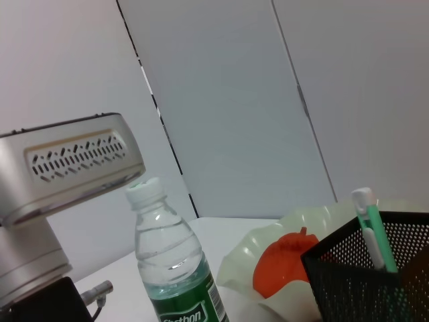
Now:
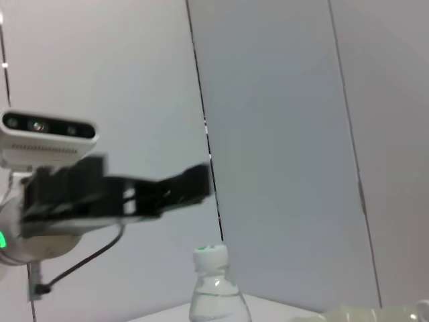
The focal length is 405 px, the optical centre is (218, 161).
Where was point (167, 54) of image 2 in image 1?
out of view
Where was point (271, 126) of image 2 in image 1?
[202, 43]
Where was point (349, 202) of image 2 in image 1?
[291, 107]
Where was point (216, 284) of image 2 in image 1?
[156, 218]
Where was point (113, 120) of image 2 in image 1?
[32, 68]
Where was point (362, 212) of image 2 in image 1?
[305, 115]
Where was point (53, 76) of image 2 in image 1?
out of view
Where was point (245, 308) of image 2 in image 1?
[192, 234]
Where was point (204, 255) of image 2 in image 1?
[136, 193]
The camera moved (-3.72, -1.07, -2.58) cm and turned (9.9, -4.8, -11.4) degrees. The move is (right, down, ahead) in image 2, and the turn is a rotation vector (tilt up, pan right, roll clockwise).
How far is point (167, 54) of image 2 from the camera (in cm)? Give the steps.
In image 1: out of view, so can't triangulate
Depth ≈ 91.6 cm
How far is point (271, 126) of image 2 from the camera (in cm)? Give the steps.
In image 1: (202, 43)
Lens distortion: small
Corrected for the turn = (202, 43) rotated by (-9.9, 4.8, 11.4) degrees = (252, 118)
Disparity in x = 252 - 271 = -19 px
Pixels from centre = 252 - 218 = 34 px
Depth = (focal length × move right - pixels from centre × move ahead) / disparity = (405 × (-3.72) - 34 × (-2.58)) / (-19) = (-1506.6 - (-87.72)) / (-19) = -1418.88 / (-19) = 74.7 cm
